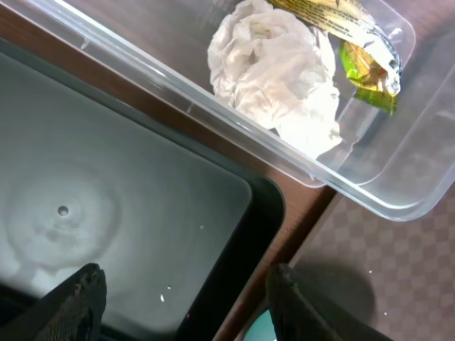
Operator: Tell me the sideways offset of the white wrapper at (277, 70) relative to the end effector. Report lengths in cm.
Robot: Something like 5.2 centimeters to the right.
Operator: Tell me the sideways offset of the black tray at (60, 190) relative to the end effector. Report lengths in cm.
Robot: Something like 9.1 centimeters to the left.
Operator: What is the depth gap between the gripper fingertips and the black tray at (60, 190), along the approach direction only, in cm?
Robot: 12.6 centimeters more.
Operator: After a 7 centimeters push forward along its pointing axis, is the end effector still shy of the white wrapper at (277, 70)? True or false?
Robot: true
